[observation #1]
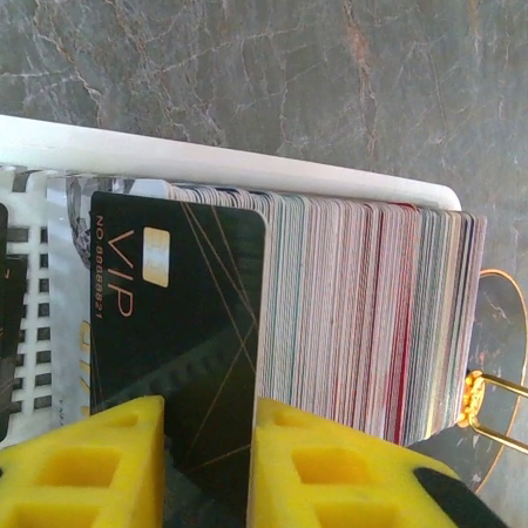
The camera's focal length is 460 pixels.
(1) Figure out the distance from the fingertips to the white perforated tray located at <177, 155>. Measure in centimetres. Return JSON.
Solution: {"answer_cm": 5.9}
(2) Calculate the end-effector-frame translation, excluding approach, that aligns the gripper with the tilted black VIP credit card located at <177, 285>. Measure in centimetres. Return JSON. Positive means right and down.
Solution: {"right_cm": -0.6, "down_cm": -2.7}
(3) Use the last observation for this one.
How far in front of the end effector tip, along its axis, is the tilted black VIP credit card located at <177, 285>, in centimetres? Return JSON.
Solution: {"answer_cm": 0.7}
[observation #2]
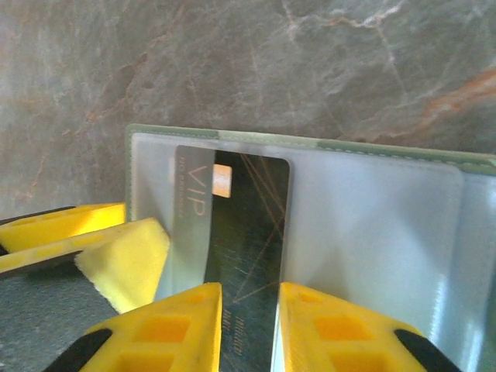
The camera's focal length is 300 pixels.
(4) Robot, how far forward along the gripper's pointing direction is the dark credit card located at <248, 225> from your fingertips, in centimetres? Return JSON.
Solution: {"answer_cm": 1.8}
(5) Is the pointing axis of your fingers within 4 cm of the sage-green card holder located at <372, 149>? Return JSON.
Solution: {"answer": false}
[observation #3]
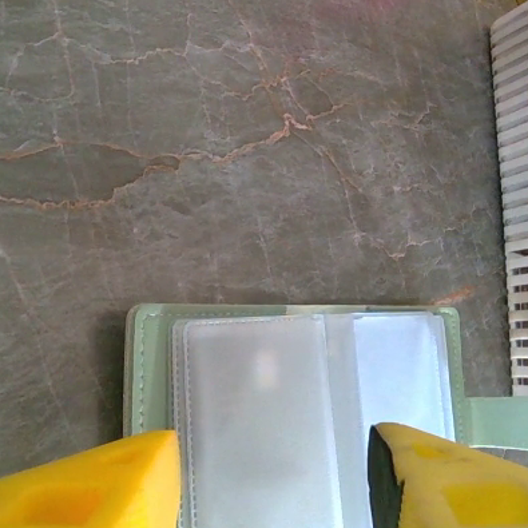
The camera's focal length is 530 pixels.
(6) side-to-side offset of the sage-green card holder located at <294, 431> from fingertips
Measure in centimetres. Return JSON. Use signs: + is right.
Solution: {"right_cm": 0.7}
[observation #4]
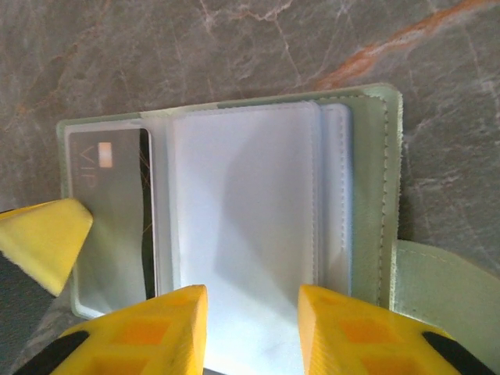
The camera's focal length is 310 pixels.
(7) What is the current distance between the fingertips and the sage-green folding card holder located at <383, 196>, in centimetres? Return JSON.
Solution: {"answer_cm": 4.9}
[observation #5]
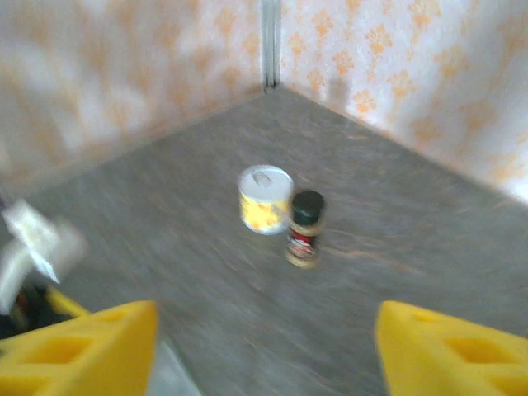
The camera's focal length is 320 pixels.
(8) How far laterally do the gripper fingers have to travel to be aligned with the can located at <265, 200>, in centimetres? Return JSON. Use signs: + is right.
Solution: {"right_cm": -0.3}
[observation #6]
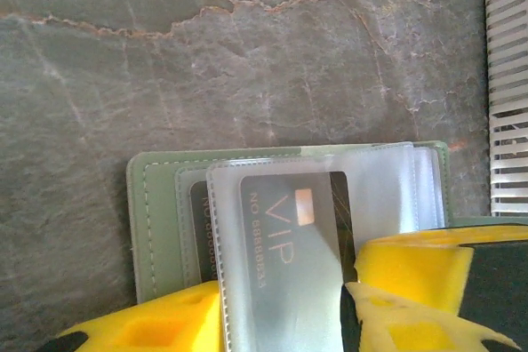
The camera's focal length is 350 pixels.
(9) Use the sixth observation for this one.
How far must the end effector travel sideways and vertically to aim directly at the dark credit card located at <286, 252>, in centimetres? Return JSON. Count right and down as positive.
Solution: {"right_cm": 0.1, "down_cm": -0.7}
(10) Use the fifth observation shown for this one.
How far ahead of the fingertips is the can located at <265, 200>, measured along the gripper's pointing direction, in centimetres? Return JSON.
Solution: {"answer_cm": 31.5}
